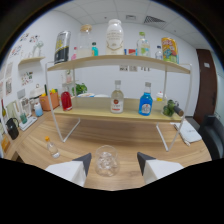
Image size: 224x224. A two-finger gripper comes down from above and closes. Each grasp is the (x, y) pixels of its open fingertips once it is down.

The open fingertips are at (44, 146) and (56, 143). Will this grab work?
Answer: Yes

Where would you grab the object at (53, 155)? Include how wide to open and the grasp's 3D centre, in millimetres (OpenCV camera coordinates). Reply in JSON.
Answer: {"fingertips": [[44, 147], [55, 140]], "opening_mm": 57, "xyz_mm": [-228, 117, 246]}

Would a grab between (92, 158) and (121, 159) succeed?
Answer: Yes

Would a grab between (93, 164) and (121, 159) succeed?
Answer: Yes

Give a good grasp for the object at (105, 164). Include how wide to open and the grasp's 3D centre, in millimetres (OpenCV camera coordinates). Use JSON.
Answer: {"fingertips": [[92, 161], [122, 160]], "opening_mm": 90, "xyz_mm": [-15, 145, 231]}

